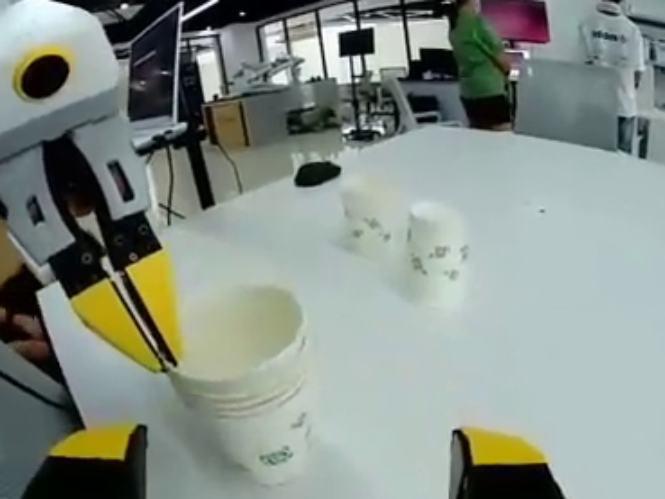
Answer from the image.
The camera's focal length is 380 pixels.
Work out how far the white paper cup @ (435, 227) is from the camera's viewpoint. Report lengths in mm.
316 millimeters
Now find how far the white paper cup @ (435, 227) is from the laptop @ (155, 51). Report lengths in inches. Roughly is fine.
27 inches
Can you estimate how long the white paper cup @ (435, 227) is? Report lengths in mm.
96 millimeters
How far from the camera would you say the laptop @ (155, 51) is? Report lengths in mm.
680 millimeters
